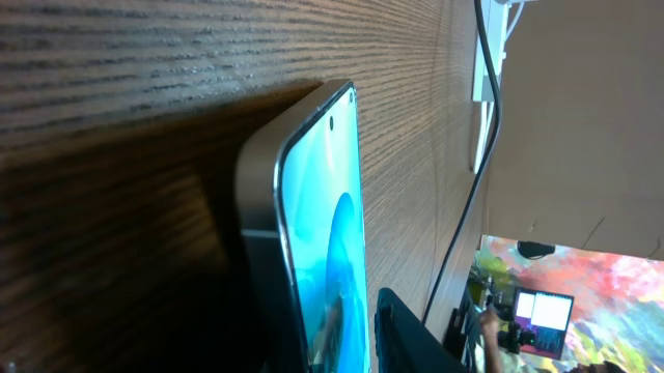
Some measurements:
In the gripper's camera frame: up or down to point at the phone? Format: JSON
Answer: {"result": "up"}
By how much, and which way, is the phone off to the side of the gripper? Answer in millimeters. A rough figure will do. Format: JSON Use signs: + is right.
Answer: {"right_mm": -5}
